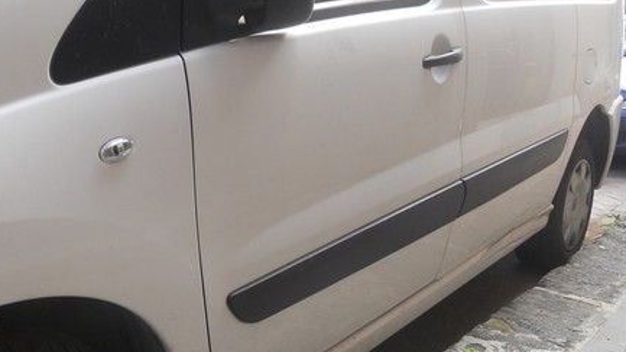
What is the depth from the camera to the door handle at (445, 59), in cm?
179.9
